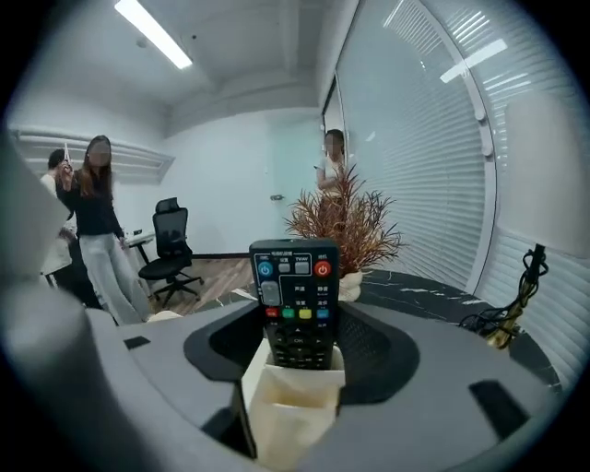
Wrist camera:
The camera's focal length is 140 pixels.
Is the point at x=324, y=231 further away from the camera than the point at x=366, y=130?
no
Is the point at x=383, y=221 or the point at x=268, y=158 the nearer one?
point at x=383, y=221
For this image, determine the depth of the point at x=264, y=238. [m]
2.31
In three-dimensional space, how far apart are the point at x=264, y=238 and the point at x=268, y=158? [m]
1.31
